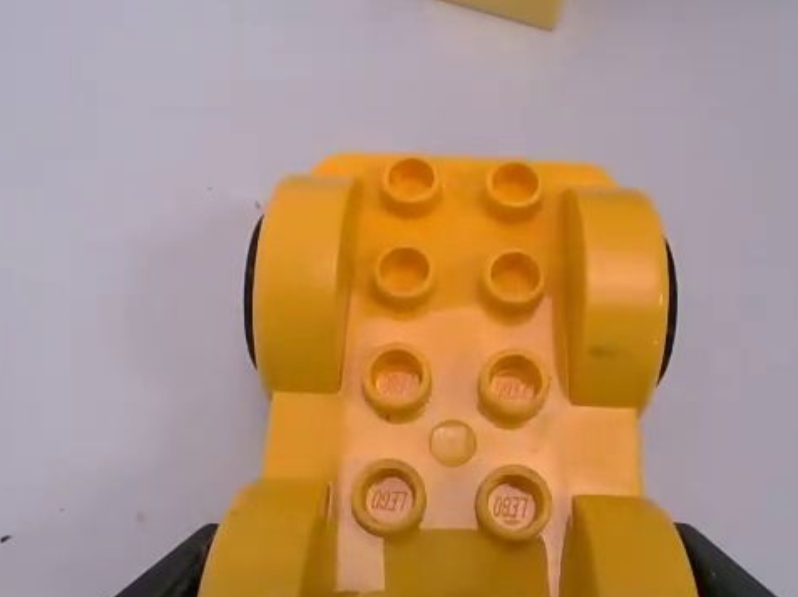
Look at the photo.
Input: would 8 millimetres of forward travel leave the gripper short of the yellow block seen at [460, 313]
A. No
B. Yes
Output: B
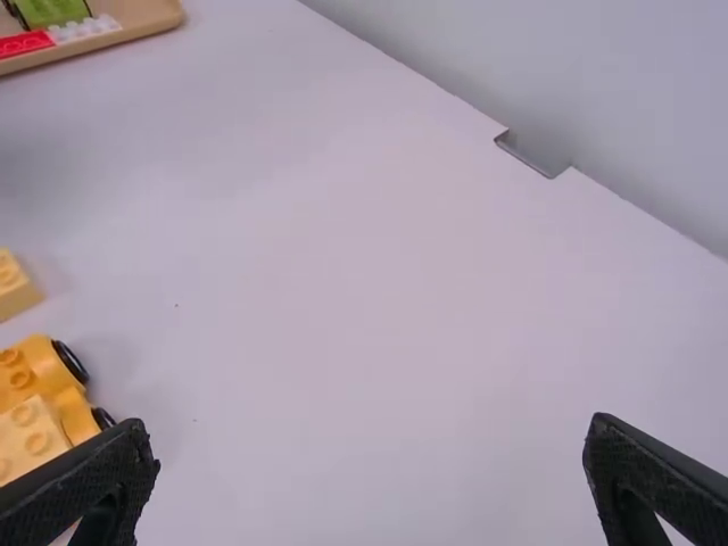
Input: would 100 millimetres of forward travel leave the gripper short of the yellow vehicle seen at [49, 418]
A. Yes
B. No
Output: B
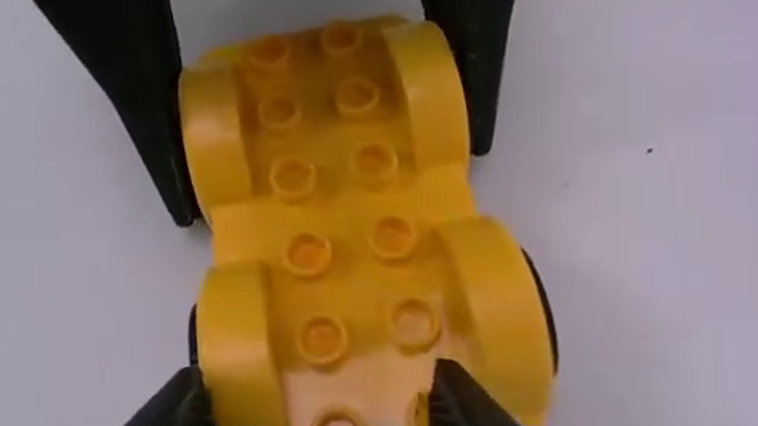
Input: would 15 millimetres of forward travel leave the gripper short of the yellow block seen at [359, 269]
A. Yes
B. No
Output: A
